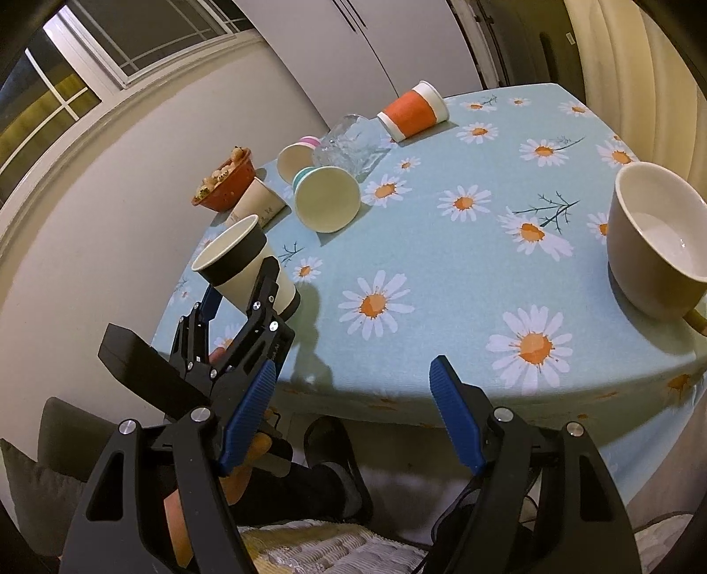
Would you say point 156,223 is behind point 397,197, depth-wise, from the camera's view?
Options: No | Yes
=> Yes
What's the distance from my viewpoint to point 405,126?
Options: 325 millimetres | 178 millimetres
=> 325 millimetres
I want to know how far point 156,223 is from point 397,197.
Options: 778 millimetres | 481 millimetres | 1259 millimetres
=> 778 millimetres
For this image, is the camera closer to point 273,164 or not, when compared with point 286,512?
Options: No | Yes
=> No
